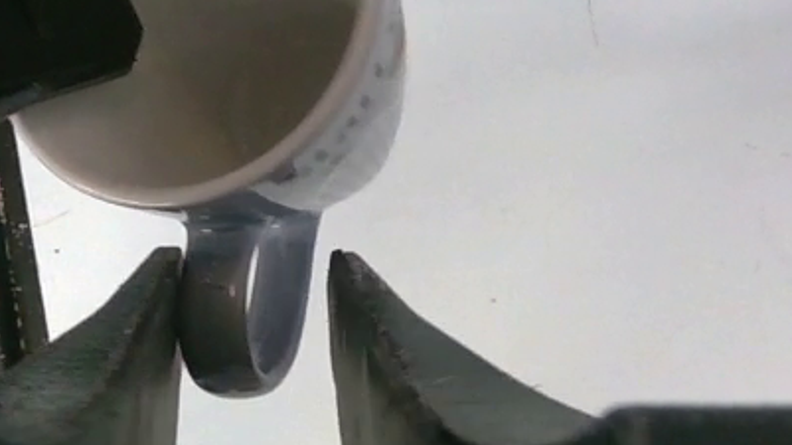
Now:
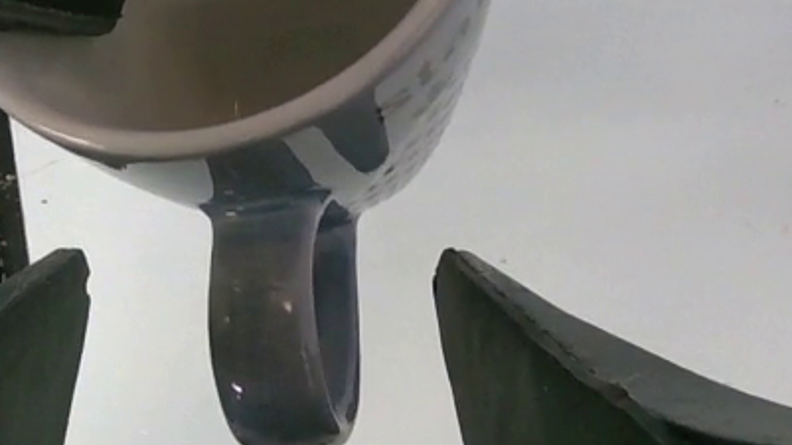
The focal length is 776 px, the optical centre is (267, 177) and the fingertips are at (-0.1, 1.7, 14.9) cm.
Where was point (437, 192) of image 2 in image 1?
[426, 232]
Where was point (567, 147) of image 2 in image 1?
[551, 190]
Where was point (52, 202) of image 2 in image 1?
[63, 252]
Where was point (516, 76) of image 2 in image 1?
[504, 125]
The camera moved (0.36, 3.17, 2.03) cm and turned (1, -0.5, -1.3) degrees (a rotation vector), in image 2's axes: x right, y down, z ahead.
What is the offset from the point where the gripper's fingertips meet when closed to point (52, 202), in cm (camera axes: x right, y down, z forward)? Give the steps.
Same point in image 1: (63, 252)
Lens distortion: small
Corrected for the turn = (63, 252) rotated by (-1, 0.5, 1.3) degrees = (68, 261)
Disparity in y = 261 − 202 = 59 px
Pixels from centre = 261 − 177 = 84 px
Depth = (focal length × move down − pixels from centre × move ahead) ÷ disparity = (776 × 3.17 − 84 × 2.03) ÷ 59 = (2459.92 − 170.52) ÷ 59 = 2289.4 ÷ 59 = 38.8 cm
Right of the camera = (x − centre x) × depth ÷ focal length = (52 − 267) × 38.8 ÷ 776 = -10.8 cm
Down from the camera = (y − centre y) × depth ÷ focal length = (202 − 177) × 38.8 ÷ 776 = 1.2 cm
Offset = (right, down, depth) − fingertips = (-10.8, 1.2, 38.8) − (-0.1, 1.7, 14.9) = (-10.7, -0.5, 23.9) cm
If I closed now, would that point be between the fingertips? no
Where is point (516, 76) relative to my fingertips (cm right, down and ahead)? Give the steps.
Same point in image 1: (504, 125)
Lens distortion: small
Corrected for the turn = (504, 125) rotated by (-1, 0.5, 1.3) degrees = (512, 144)
Disparity in y = 144 − 76 = 68 px
Pixels from centre = 144 − 177 = -33 px
Depth = (focal length × move down − pixels from centre × move ahead) ÷ disparity = (776 × 3.17 − (-33) × 2.03) ÷ 68 = (2459.92 − (-66.99)) ÷ 68 = 2526.91 ÷ 68 = 37.2 cm
Right of the camera = (x − centre x) × depth ÷ focal length = (516 − 267) × 37.2 ÷ 776 = 11.9 cm
Down from the camera = (y − centre y) × depth ÷ focal length = (76 − 177) × 37.2 ÷ 776 = -4.8 cm
Offset = (right, down, depth) − fingertips = (11.9, -4.8, 37.2) − (-0.1, 1.7, 14.9) = (12.0, -6.5, 22.3) cm
If I closed now, would that point be between the fingertips? no
